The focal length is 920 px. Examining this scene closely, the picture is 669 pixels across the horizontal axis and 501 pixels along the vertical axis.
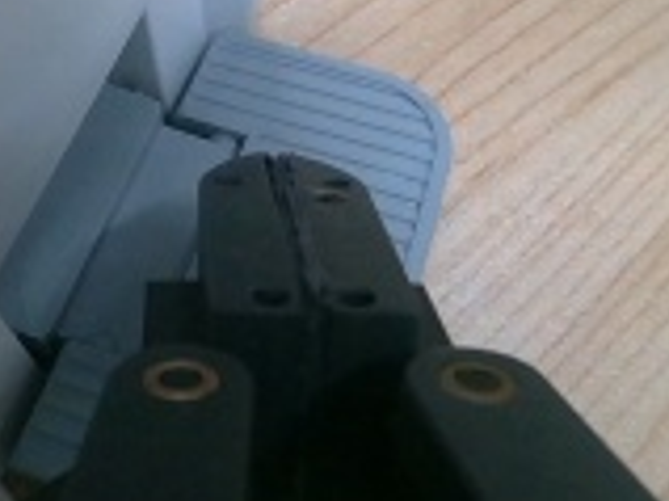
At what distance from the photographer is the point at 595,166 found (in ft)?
0.459

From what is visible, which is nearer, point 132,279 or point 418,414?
point 418,414

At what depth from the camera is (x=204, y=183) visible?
9.6 centimetres

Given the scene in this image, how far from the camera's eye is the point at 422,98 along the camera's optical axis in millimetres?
136

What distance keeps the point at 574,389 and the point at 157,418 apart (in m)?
0.073

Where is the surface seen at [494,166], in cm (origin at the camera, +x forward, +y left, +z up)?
(14.0, -2.3, 1.3)

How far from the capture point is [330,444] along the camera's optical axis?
3.18 inches

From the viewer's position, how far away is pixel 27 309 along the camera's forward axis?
10.6 cm

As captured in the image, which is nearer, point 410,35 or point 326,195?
point 326,195

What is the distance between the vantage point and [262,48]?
137 mm

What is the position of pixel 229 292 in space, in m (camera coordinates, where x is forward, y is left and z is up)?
(0.079, 0.009, -0.004)

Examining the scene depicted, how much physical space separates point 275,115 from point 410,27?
1.30 inches

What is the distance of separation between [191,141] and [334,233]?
4.7 cm

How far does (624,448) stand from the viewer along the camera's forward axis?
0.122m

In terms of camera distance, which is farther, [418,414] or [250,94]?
[250,94]

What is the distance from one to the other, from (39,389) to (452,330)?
0.057 meters

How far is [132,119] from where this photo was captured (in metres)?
0.128

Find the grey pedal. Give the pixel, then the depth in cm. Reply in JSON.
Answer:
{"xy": [342, 111], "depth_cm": 13.3}
